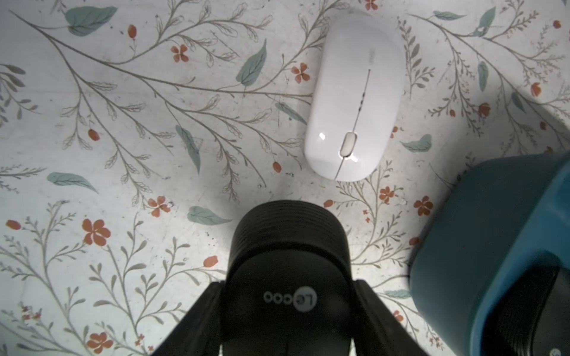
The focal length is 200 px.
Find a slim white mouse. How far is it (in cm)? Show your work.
Location: (357, 94)
Opposite edges: (315, 89), (397, 108)
Size in the image = sqrt((397 - 315)^2 + (108 - 89)^2) = 84 px
True size: about 5.6 cm
Depth = focal length * true size / size in the image = 200 * 5.6 / 84 = 13.3 cm
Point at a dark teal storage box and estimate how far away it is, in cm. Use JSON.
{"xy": [499, 229], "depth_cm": 11.6}
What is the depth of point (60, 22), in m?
0.132
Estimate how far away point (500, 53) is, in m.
0.169
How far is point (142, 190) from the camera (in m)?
0.144
